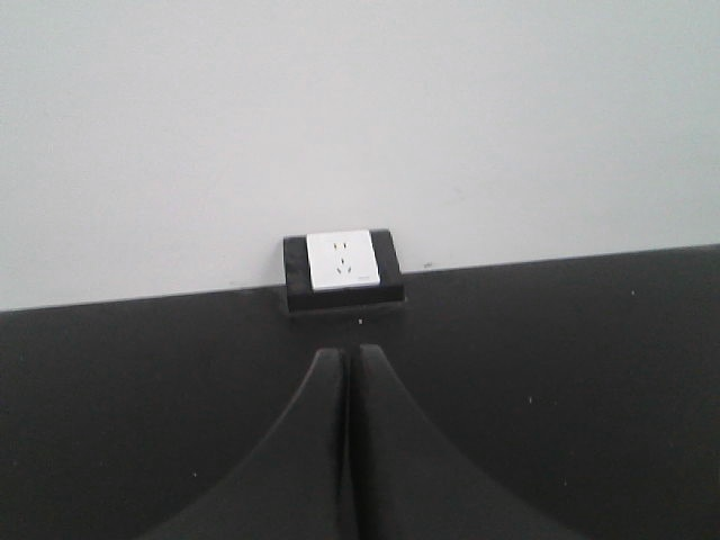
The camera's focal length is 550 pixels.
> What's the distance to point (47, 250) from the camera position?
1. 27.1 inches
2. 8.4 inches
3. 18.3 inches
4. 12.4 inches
1
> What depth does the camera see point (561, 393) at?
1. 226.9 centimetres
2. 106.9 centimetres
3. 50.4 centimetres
3
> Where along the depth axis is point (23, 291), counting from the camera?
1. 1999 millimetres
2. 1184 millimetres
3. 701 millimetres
3
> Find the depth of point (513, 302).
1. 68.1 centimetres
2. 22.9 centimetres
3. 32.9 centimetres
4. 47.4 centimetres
1
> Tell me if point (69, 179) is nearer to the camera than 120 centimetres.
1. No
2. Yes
2
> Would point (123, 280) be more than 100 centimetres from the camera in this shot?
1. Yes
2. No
2
